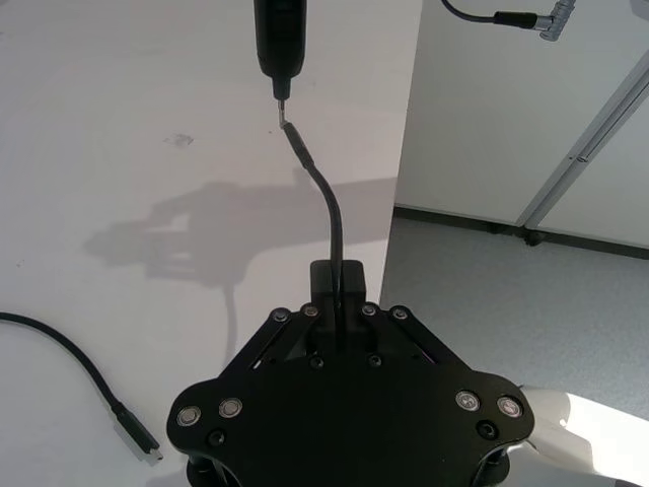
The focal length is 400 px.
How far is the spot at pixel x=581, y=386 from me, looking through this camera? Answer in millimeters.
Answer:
about 1102 millimeters
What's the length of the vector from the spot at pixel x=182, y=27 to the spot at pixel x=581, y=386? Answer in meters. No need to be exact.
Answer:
about 1.28 meters
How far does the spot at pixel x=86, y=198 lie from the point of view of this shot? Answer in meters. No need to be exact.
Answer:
about 0.34 meters
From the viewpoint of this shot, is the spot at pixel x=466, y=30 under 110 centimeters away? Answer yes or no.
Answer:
yes
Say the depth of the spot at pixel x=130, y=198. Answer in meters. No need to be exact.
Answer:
about 0.35 meters
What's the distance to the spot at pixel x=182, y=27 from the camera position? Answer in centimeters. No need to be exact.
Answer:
about 55 centimeters
